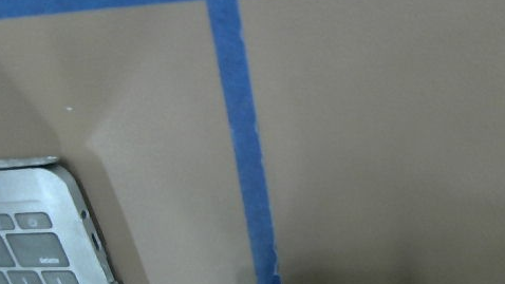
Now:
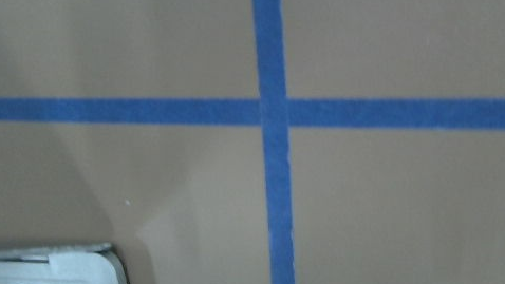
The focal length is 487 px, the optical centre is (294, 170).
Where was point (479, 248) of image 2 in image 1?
[469, 123]
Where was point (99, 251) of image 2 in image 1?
[44, 165]
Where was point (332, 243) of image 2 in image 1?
[302, 133]
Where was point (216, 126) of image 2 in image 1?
[152, 4]
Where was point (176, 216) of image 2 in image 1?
[125, 120]
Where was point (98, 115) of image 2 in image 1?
[17, 6]
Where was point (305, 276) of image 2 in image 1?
[276, 174]
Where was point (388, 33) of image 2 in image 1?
out of view
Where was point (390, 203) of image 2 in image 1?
[364, 79]
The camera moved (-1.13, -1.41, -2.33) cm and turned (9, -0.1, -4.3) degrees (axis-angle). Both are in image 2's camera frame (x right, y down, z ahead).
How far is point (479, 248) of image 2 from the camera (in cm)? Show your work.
In image 1: (469, 123)
Lens distortion: small
With the camera's turn undone = (469, 123) rotated by (-9, 0.1, 4.3) degrees = (470, 213)
Disparity in y = 213 - 248 = -35 px
Pixels from centre = 213 - 170 = 43 px
Depth = (focal length * move down - pixels from centre * move ahead) / disparity = (487 * (-1.41) - 43 * (-2.33)) / (-35) = (-686.67 - (-100.19)) / (-35) = -586.48 / (-35) = 16.8 cm
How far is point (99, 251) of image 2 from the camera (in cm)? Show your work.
In image 1: (44, 165)
Lens distortion: small
With the camera's turn undone = (44, 165) rotated by (-9, 0.1, 4.3) degrees = (41, 223)
Disparity in x = 41 - 99 = -58 px
Pixels from centre = 41 - 294 = -253 px
Depth = (focal length * move right - pixels from centre * move ahead) / disparity = (487 * (-1.13) - (-253) * (-2.33)) / (-58) = (-550.31 - 589.49) / (-58) = -1139.8 / (-58) = 19.7 cm
